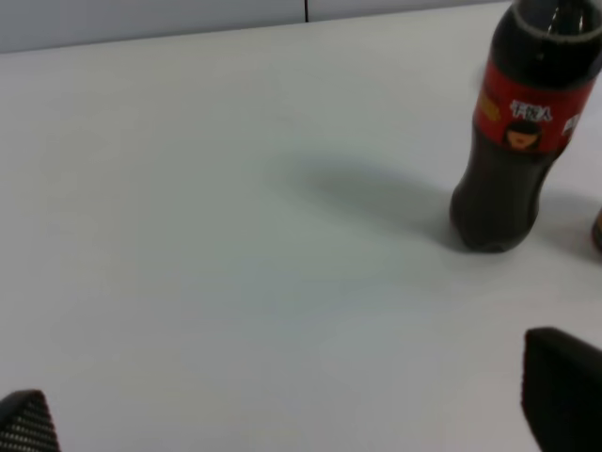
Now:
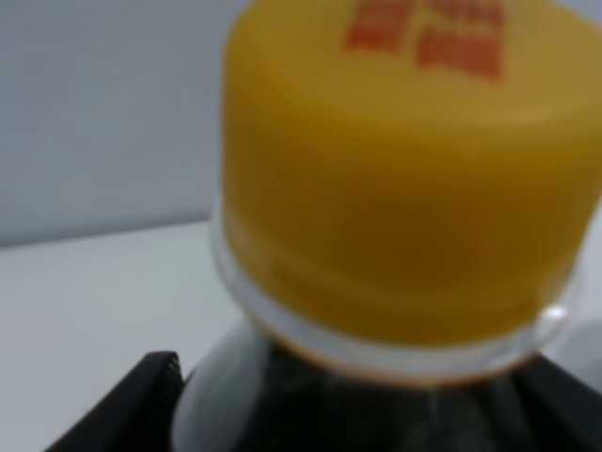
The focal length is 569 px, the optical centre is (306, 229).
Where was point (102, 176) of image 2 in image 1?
[396, 14]
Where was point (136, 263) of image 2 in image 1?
[427, 59]
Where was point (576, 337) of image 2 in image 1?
out of view
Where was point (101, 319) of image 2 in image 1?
[414, 85]
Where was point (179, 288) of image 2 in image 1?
[454, 72]
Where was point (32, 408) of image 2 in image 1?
[391, 120]
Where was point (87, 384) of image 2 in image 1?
[415, 112]
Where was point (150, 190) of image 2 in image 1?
[424, 22]
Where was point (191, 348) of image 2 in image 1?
[466, 99]
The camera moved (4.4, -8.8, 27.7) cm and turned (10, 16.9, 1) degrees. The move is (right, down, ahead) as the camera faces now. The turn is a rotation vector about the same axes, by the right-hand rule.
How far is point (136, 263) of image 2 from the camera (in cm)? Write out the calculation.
Match in image 1: (427, 59)
Lens distortion: small
With the camera's turn undone = (427, 59) rotated by (-10, -16.9, -1) degrees = (254, 165)
Parallax in x = 254 - 136 = 118 px
Pixels from centre = 254 - 306 = -52 px
Depth = (focal length · move right - pixels from centre · move ahead) / parallax = (569 · 4.4 - (-52) · 27.7) / 118 = (2503.6 - (-1440.4)) / 118 = 3944 / 118 = 33.4 cm
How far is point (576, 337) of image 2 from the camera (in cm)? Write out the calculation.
Match in image 1: out of view, so can't triangulate
Estimated depth ≈ 35.3 cm
